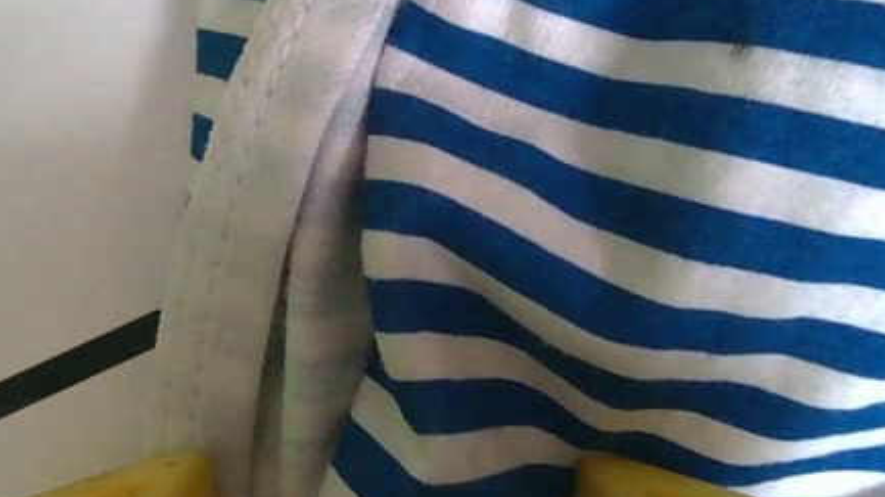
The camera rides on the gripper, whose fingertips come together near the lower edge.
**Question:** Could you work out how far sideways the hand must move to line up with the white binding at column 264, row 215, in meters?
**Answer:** left: 0.014 meters

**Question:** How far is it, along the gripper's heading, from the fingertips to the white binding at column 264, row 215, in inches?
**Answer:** 0.3 inches

